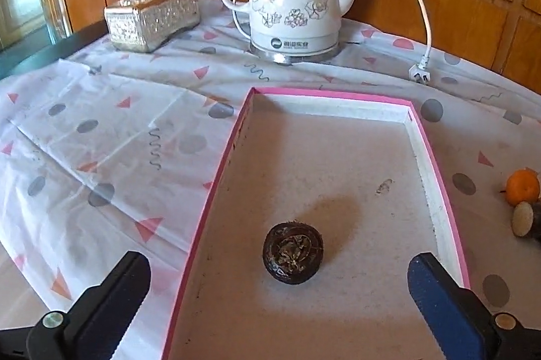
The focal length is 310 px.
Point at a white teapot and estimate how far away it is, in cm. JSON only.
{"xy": [296, 6], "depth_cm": 40.3}
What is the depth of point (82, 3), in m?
0.930
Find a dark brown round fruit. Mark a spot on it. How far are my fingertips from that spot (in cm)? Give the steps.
Where the fingertips would meet: pixel (277, 243), depth ~ 13.1 cm
Dark brown round fruit: pixel (293, 247), depth ~ 20.2 cm
Forward = object depth - fingertip depth = 20.2 - 13.1 = 7.1 cm
Right of the fingertips ~ 1.0 cm
Down from the fingertips ~ 2.2 cm
Straight-line distance = sqrt(forward**2 + right**2 + down**2) = sqrt(7.1**2 + 1.0**2 + 2.2**2) = 7.5 cm
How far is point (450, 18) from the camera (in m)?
0.431
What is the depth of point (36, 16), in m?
2.733
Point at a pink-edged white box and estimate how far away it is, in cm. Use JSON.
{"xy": [340, 163], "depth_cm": 29.6}
